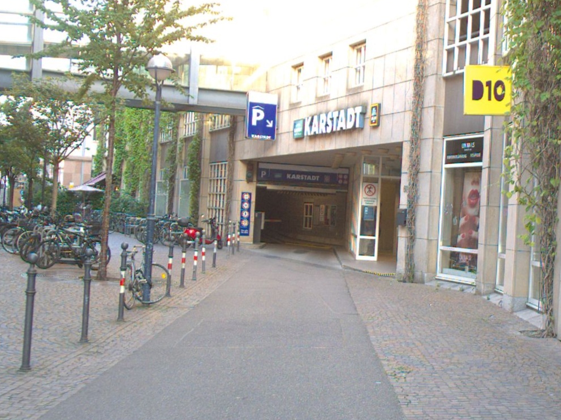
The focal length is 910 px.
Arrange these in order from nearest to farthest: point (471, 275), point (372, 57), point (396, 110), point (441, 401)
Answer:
point (441, 401), point (471, 275), point (396, 110), point (372, 57)

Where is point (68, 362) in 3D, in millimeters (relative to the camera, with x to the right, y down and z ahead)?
(-2163, 1495, 9596)

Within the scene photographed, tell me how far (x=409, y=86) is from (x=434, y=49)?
134 cm

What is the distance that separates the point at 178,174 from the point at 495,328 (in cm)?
3370

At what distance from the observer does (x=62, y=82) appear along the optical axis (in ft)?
88.2

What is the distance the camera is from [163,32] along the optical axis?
18898 millimetres

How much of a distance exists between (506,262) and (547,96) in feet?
22.0

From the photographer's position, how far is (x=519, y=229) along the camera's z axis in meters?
15.1

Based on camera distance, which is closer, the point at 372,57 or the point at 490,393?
the point at 490,393

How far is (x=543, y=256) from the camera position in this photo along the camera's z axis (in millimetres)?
12195

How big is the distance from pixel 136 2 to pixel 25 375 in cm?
1302

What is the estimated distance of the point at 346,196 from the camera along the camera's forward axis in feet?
125

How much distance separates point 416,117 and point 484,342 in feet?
36.5

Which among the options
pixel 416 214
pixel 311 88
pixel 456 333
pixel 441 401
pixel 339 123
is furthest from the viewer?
pixel 311 88

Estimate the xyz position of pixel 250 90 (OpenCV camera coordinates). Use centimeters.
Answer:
(-105, -407, 3268)

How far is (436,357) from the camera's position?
32.3 feet

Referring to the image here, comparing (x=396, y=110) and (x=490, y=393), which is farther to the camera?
(x=396, y=110)

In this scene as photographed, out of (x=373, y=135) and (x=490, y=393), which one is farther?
(x=373, y=135)

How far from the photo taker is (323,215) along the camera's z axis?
40539mm

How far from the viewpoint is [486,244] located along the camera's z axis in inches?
714

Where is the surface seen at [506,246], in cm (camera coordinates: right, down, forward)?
(453, 71, 1803)

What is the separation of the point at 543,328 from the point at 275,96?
19644 millimetres

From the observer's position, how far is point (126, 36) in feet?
62.8
